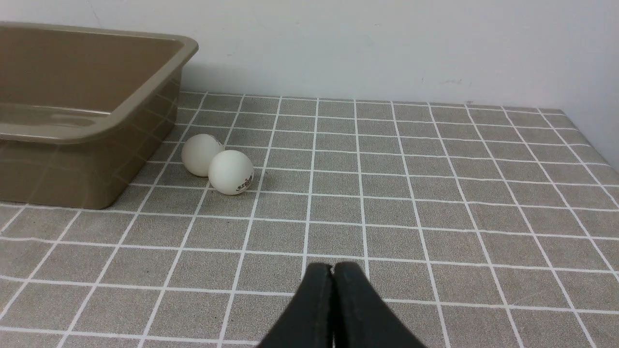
- the point at (332,289) observed depth (inches): 3.9
- more distant: the point at (407,199) or the point at (177,268): point at (407,199)
- the point at (358,261)/the point at (178,147) farther from lens: point at (178,147)
- depth at the point at (331,284) (inches): 4.0
- the point at (332,289) / the point at (178,147) distance (inches): 15.7
- the point at (418,314) distance from lens (inches): 11.9
